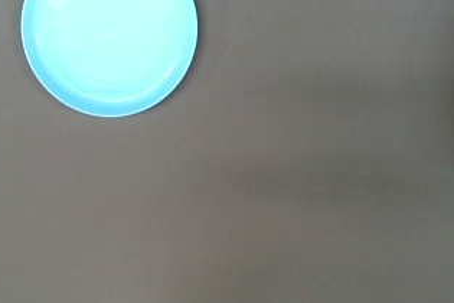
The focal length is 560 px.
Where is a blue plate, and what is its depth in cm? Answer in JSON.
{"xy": [108, 16], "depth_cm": 58.7}
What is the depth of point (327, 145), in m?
0.601
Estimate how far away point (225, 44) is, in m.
0.588
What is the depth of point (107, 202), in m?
0.638
